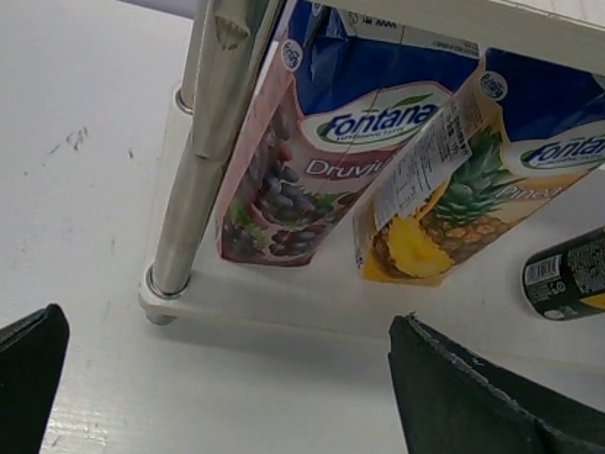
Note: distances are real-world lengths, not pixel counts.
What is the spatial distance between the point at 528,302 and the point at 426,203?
6.98 inches

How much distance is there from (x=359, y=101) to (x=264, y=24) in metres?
0.072

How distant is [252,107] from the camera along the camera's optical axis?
12.34 inches

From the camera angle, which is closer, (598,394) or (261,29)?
(261,29)

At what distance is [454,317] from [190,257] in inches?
8.68

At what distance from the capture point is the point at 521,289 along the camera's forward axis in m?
0.482

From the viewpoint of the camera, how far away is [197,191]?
269 mm

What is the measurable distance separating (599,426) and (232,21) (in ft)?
0.498

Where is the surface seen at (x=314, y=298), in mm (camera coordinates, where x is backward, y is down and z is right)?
(-421, 53, 8)

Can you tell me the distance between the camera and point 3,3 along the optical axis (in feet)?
1.749

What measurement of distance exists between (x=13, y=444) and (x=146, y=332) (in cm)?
33.2

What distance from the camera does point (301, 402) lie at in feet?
1.469

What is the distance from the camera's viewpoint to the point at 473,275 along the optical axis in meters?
0.473

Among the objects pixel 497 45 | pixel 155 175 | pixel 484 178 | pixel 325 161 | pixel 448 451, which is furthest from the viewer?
pixel 155 175

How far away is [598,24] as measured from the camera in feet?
0.575

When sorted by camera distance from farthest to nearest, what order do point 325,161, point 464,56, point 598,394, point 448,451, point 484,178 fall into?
point 598,394
point 484,178
point 325,161
point 464,56
point 448,451

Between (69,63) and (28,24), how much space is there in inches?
2.33

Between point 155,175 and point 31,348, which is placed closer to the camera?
point 31,348

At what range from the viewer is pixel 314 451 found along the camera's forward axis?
43.3 centimetres

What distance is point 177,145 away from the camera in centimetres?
45.1

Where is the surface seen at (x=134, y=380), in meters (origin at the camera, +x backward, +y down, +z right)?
(-0.415, 0.115, -0.126)

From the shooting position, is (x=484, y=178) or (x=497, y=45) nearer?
(x=497, y=45)

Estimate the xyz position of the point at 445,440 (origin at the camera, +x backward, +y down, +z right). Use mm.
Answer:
(-109, 40, 27)
